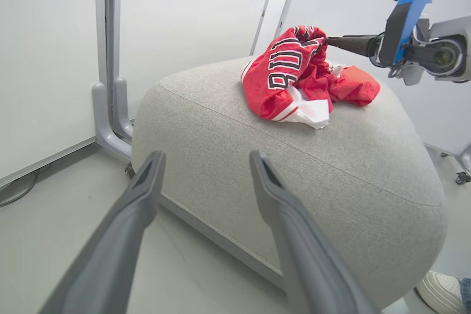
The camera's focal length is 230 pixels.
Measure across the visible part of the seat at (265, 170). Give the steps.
Actual size ≈ 53.1 cm
Edges: (132, 140), (447, 211)
Size in the image = √((447 - 132)² + (211 - 140)²) = 323 px
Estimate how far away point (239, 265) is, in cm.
50.8
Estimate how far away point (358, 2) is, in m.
1.04
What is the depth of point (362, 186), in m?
0.29
